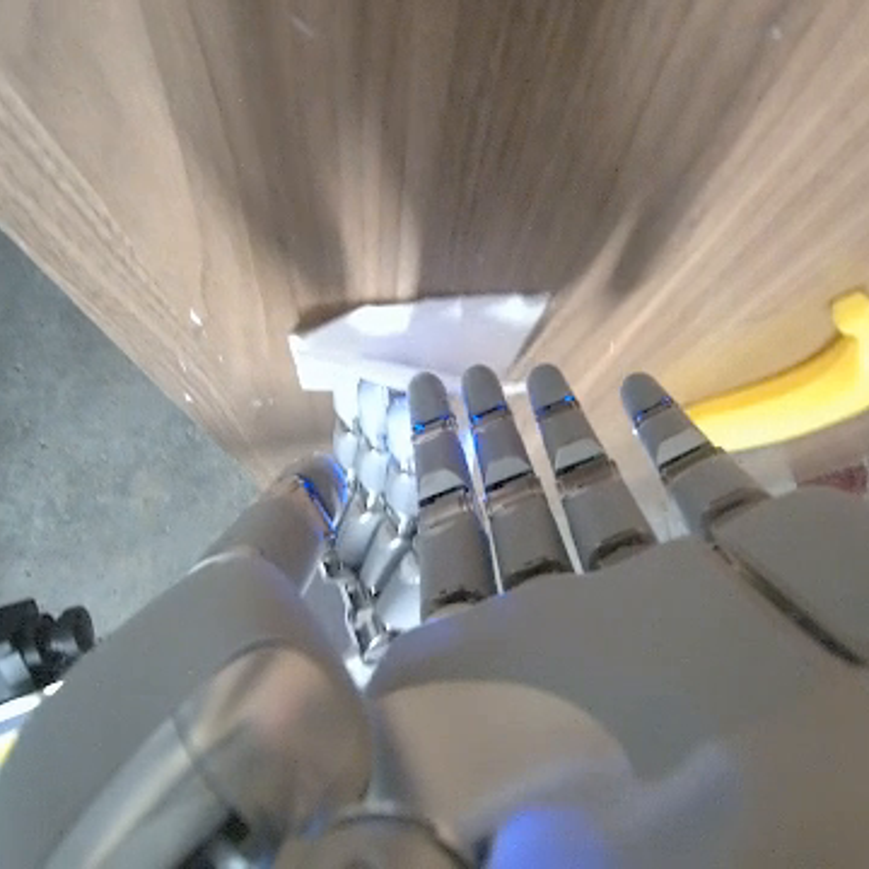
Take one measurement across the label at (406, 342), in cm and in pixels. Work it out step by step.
Real span ≈ 10.1 cm
Endpoints: (288, 342), (525, 342)
Span in the image = 525 - 288 = 237 px
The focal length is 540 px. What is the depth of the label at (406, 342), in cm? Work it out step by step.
Depth = focal length · real span / span in the image = 540 · 10.1 / 237 = 23.0 cm
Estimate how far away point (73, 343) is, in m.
0.901
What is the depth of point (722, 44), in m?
0.119
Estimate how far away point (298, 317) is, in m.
0.202
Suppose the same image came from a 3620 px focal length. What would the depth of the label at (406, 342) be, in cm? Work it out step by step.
Depth = focal length · real span / span in the image = 3620 · 10.1 / 237 = 154.3 cm
